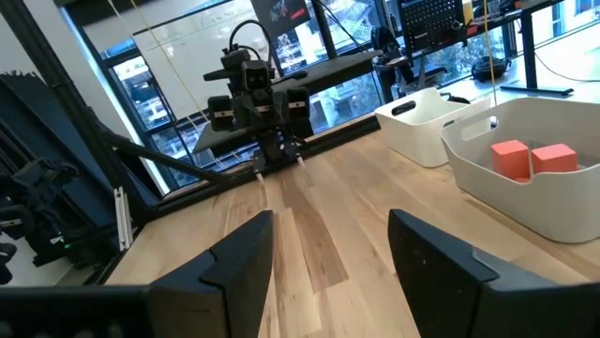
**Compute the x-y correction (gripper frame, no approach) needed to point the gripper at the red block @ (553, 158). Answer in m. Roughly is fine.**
0.24 to the right, then 0.04 down

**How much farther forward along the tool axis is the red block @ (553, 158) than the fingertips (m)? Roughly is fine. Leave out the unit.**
0.19

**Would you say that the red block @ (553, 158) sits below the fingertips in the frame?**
no

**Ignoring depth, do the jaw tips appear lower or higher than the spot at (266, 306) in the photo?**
higher

